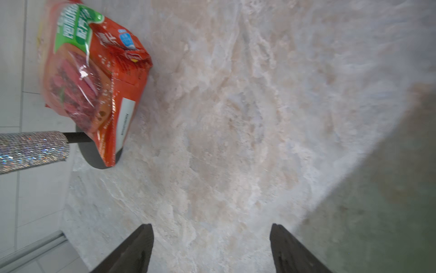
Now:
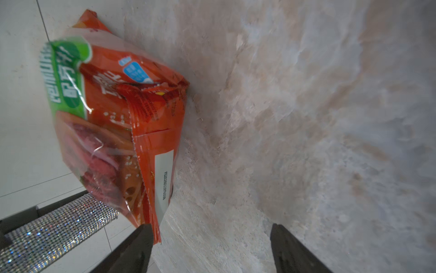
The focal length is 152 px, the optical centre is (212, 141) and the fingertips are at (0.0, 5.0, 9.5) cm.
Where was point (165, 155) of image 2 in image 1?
[129, 101]
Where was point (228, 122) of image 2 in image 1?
[175, 93]
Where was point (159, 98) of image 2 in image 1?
[132, 63]
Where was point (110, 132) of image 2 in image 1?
[99, 68]
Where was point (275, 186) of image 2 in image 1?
[197, 132]
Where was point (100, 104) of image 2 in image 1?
[97, 49]
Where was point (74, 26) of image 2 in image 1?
out of view
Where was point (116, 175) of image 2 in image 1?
[95, 99]
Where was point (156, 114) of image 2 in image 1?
[129, 71]
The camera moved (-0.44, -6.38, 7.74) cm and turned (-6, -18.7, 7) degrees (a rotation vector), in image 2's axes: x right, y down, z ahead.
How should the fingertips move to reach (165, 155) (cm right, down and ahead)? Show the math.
Match in image 1: (129, 101)
Lens distortion: small
With the camera's turn undone = (129, 101) rotated by (6, 18.7, -7) degrees = (179, 96)
Shift in y = 96 - 155 = -59 px
Pixels from centre = 96 - 141 = -45 px
Depth = (focal length · move down - pixels from centre · move ahead) / shift = (152 · (-6.38) - (-45) · 7.74) / (-59) = (-969.76 - (-348.3)) / (-59) = -621.46 / (-59) = 10.5 cm
Right of the camera = (x - centre x) · depth / focal length = (165 - 212) · 10.5 / 152 = -3.2 cm
Down from the camera = (y - centre y) · depth / focal length = (155 - 141) · 10.5 / 152 = 1.0 cm
From the fingertips = (right, down, depth) - fingertips = (-3.2, 1.0, 10.5) - (0.0, 5.0, 9.5) = (-3.2, -4.0, 1.0) cm
Between the fingers? no
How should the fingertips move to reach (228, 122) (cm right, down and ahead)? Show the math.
Match in image 1: (175, 93)
Lens distortion: small
With the camera's turn undone = (175, 93) rotated by (6, 18.7, -7) degrees = (218, 79)
Shift in y = 79 - 122 = -43 px
Pixels from centre = 79 - 141 = -62 px
Depth = (focal length · move down - pixels from centre · move ahead) / shift = (152 · (-6.38) - (-62) · 7.74) / (-43) = (-969.76 - (-479.88)) / (-43) = -489.88 / (-43) = 11.4 cm
Right of the camera = (x - centre x) · depth / focal length = (228 - 212) · 11.4 / 152 = 1.2 cm
Down from the camera = (y - centre y) · depth / focal length = (122 - 141) · 11.4 / 152 = -1.4 cm
From the fingertips = (right, down, depth) - fingertips = (1.2, -1.4, 11.4) - (0.0, 5.0, 9.5) = (1.2, -6.4, 1.9) cm
Between the fingers? no
